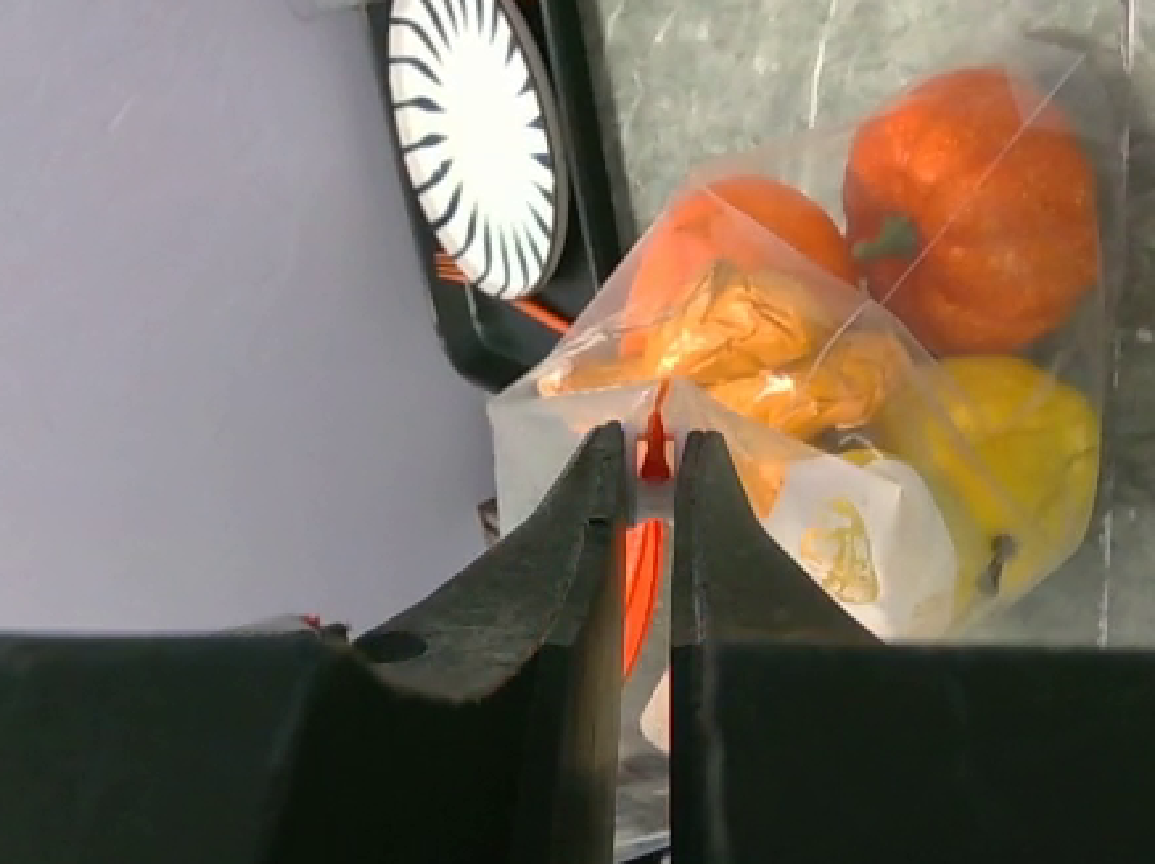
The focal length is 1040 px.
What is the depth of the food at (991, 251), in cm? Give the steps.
True size ≈ 7.4 cm
Opposite edges: (912, 93), (1035, 339)
Size in the image = √((1035 − 912)² + (339 − 93)²) = 275 px
Distance = focal length × true size ÷ size in the image = 1040 × 7.4 ÷ 275 = 28.0 cm
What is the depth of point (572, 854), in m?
0.069
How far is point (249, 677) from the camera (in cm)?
3.3
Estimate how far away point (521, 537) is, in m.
0.101
